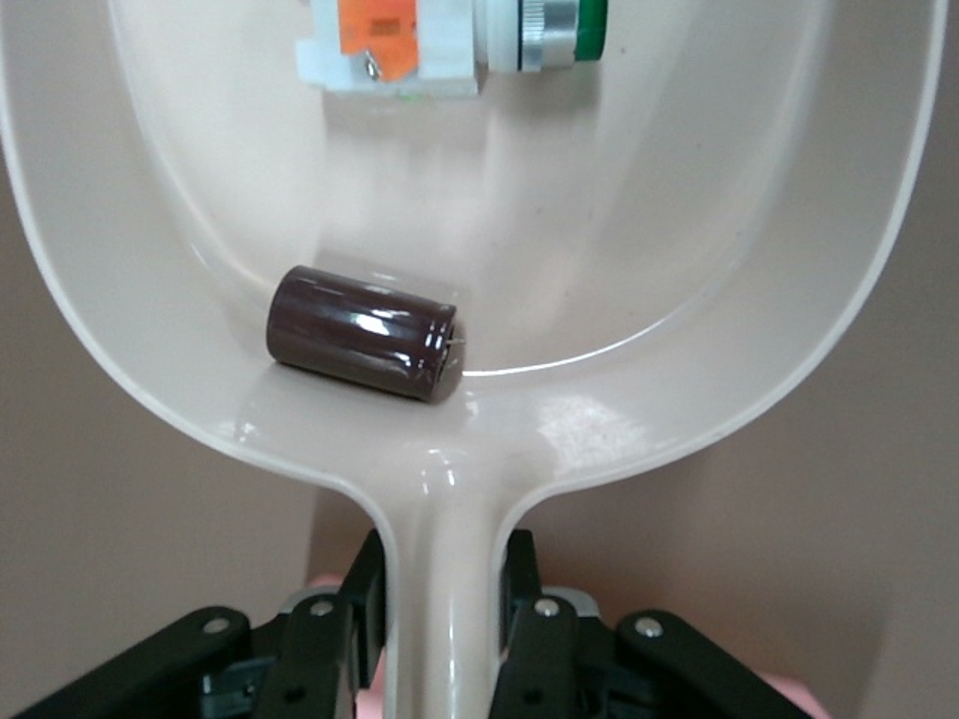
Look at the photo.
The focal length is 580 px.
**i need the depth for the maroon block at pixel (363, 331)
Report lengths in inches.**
I'd say 6.8 inches.

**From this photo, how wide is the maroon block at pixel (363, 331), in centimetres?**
Roughly 3.1 centimetres.

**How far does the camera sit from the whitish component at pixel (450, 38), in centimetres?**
Its depth is about 16.1 centimetres.

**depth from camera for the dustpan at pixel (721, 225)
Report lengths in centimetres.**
Its depth is about 17.6 centimetres.

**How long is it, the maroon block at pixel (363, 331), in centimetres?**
Maybe 6.1 centimetres.

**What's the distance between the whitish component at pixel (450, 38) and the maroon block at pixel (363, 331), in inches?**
About 3.4 inches.

